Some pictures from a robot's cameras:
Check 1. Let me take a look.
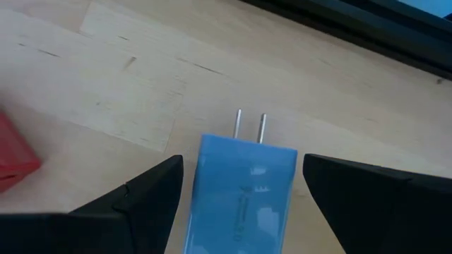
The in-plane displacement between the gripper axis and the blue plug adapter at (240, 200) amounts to 0.3 cm to the left and 1.1 cm down.
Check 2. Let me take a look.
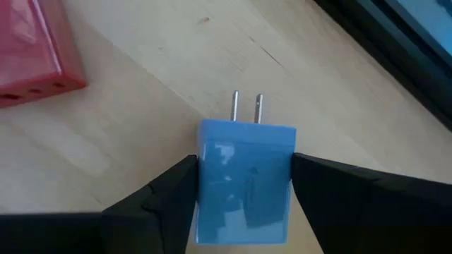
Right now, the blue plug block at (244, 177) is 1.2 cm from the gripper tips.
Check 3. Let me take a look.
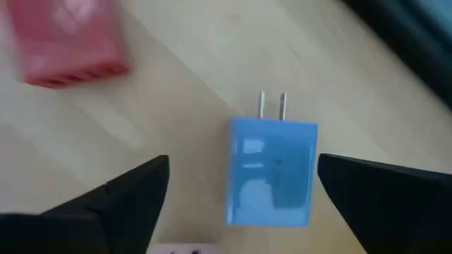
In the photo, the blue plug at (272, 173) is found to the right of the gripper.
